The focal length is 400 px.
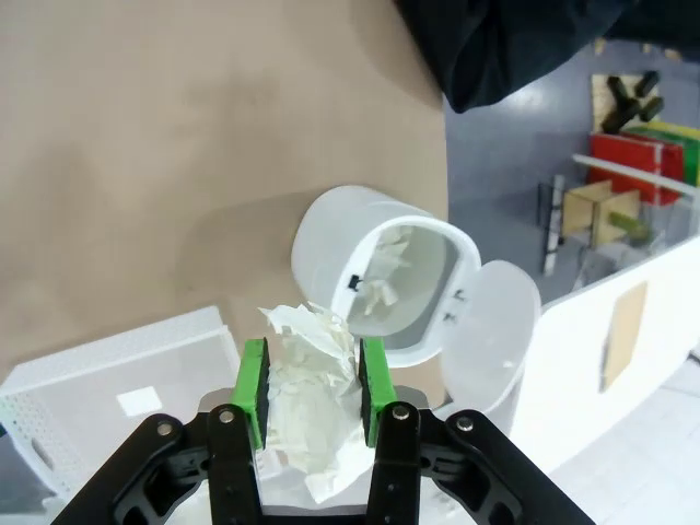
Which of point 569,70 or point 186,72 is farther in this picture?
point 569,70

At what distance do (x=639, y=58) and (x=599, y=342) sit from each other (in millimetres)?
2083

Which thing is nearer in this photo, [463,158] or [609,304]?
[609,304]

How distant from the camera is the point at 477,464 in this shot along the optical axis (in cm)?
8.8

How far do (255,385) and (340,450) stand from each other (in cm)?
4.0

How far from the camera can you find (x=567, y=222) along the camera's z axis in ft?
5.346

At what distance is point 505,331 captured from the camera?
26.0 centimetres

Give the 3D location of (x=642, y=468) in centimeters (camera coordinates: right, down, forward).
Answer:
(143.2, 95.7, 138.7)

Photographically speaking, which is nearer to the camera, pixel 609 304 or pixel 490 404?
pixel 490 404

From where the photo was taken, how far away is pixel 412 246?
0.413 m

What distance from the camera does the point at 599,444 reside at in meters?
1.590

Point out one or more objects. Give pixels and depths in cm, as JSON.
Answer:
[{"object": "bin", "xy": [329, 234], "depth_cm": 32.8}, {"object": "crumpled white paper wad", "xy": [308, 377], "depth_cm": 13.1}]

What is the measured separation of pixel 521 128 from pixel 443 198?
1359 millimetres

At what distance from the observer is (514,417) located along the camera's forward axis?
706 mm

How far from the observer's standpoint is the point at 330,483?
0.134 metres

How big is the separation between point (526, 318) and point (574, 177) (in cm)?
190.0

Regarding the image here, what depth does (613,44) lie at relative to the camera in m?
1.552

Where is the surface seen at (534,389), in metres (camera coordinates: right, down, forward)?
(0.360, 0.228, 0.695)
